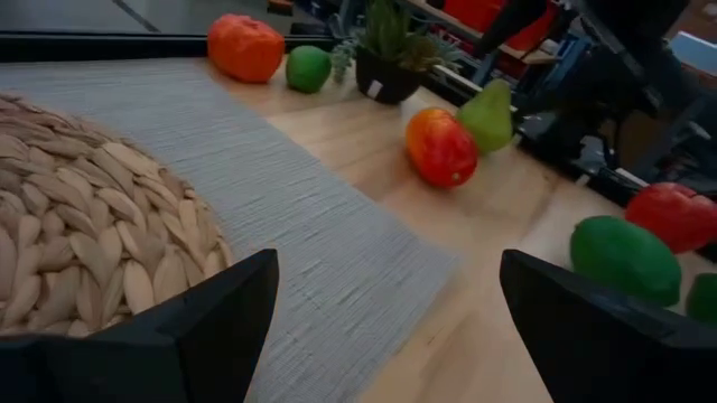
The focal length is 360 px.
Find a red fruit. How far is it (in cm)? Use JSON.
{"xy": [439, 141], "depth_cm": 34.7}
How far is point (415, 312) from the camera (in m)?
0.234
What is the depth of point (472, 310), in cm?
25.3
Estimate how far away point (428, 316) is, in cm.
23.6
